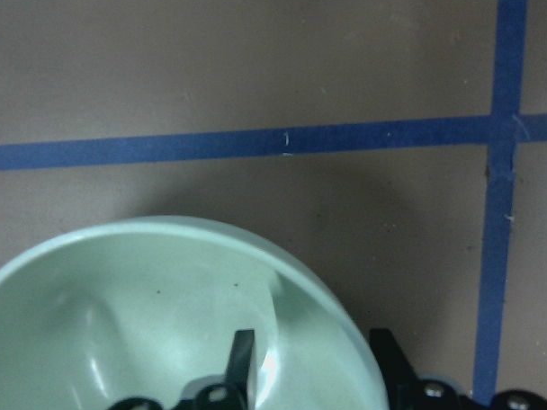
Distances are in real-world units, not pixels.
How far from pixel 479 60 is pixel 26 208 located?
0.180 m

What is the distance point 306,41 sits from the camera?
0.146 metres

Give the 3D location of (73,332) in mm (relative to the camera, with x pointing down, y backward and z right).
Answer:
(47, -157, -74)

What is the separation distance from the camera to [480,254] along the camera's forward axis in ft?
0.530

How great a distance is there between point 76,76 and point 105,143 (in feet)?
0.085

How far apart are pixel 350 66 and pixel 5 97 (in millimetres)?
129

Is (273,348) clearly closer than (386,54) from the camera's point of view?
No

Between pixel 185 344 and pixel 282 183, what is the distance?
7.6cm

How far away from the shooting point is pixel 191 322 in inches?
6.55

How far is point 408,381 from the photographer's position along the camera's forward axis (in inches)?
4.62

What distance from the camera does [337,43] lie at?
14.5 cm

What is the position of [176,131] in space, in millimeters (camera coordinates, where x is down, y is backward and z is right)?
(-27, -157, -36)

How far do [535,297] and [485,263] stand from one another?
26 mm

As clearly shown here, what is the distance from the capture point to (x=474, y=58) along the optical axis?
14.3cm

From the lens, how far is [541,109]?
0.146 metres

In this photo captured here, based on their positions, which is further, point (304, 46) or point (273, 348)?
point (273, 348)

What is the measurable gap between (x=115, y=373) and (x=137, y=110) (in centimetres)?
10.4

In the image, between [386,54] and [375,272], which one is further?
[375,272]

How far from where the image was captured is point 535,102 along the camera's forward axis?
14.6 centimetres

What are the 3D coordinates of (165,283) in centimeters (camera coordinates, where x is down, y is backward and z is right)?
(3.0, -16.0, -4.1)

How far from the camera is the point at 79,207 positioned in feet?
0.551
